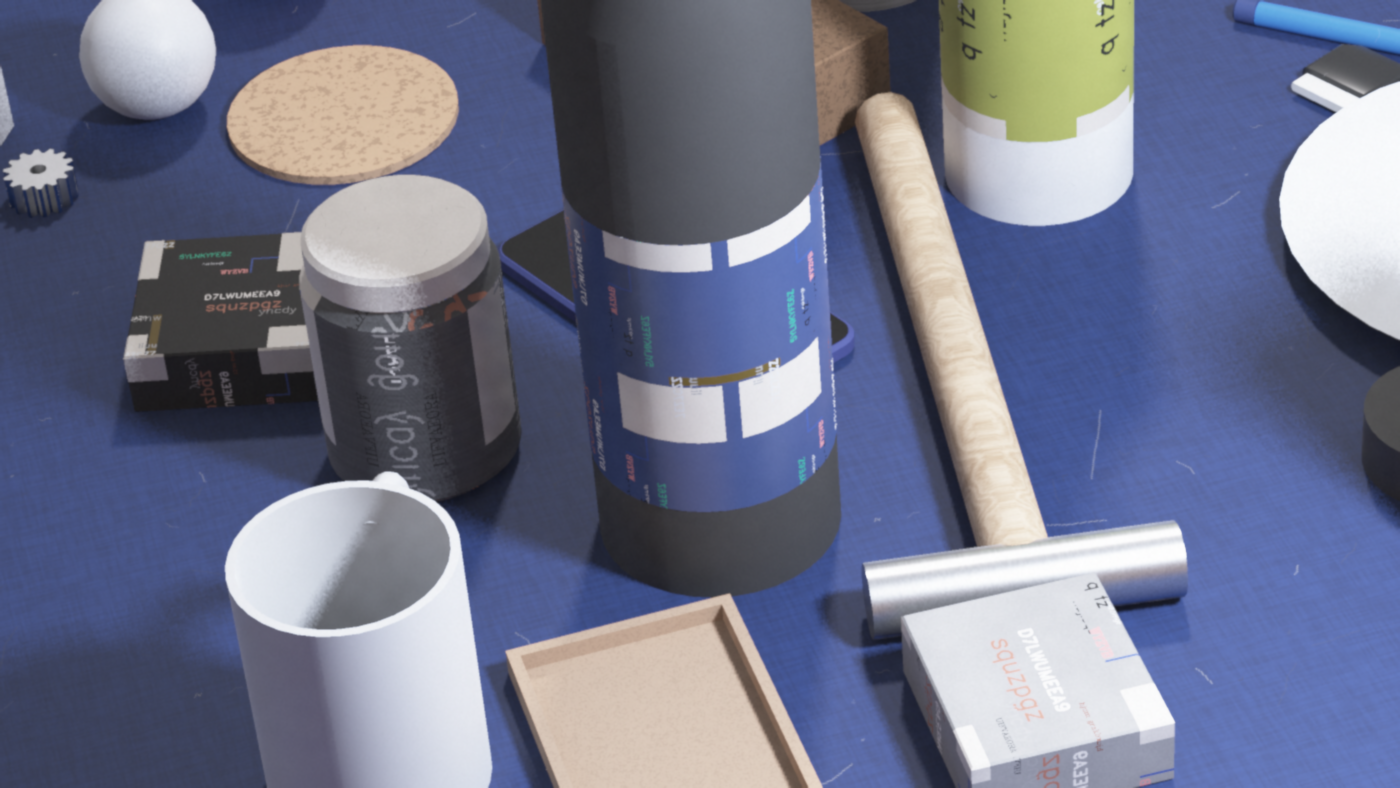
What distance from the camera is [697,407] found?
1.265 m

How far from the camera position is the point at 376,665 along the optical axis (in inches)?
46.45

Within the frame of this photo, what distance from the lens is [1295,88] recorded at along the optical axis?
153.4 cm

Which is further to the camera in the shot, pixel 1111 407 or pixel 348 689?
pixel 1111 407

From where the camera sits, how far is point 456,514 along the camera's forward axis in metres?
1.365

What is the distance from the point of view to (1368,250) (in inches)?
56.55

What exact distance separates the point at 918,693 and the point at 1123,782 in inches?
3.13

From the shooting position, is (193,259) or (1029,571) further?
(193,259)

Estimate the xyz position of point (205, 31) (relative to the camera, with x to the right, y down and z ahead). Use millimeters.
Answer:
(-207, -152, 1562)

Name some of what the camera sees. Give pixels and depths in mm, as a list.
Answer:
- box (219, 324): 1420 mm
- plug (1346, 76): 1530 mm

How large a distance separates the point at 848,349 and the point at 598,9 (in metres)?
0.277

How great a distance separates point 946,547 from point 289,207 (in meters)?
0.346

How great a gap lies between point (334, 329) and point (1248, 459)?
335mm

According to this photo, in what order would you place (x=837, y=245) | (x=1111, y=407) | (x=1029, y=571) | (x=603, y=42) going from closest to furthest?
1. (x=603, y=42)
2. (x=1029, y=571)
3. (x=1111, y=407)
4. (x=837, y=245)

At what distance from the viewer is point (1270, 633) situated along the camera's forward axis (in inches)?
50.59

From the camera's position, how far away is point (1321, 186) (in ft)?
4.809

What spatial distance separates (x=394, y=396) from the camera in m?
1.332

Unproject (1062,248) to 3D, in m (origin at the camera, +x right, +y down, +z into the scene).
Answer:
(0.143, -0.057, 1.466)
